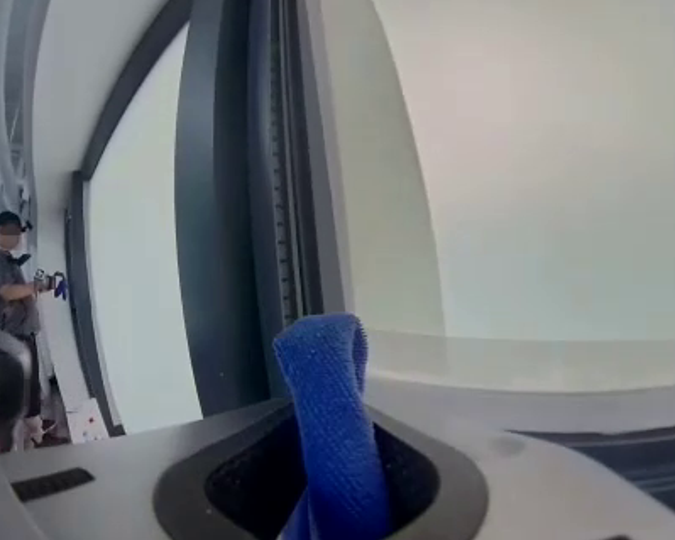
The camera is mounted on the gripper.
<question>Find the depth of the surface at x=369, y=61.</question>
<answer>224 millimeters</answer>
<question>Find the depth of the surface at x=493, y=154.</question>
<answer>180 millimeters</answer>
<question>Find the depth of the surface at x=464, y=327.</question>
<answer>199 millimeters</answer>
